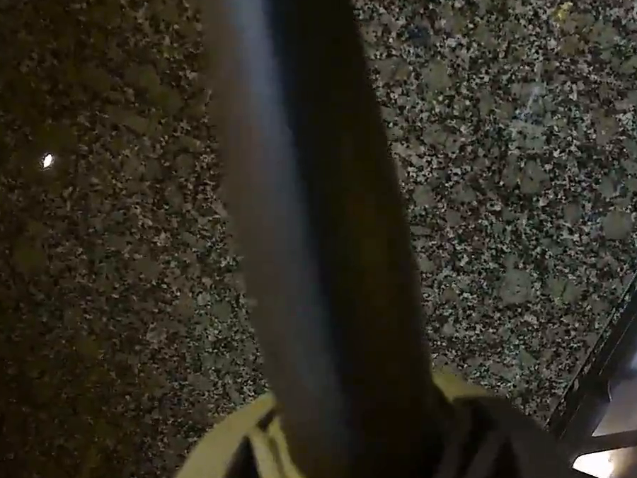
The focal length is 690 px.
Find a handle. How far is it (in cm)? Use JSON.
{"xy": [308, 161], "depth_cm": 8.0}
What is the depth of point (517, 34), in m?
0.444
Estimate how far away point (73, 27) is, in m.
0.445
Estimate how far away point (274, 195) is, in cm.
8.1
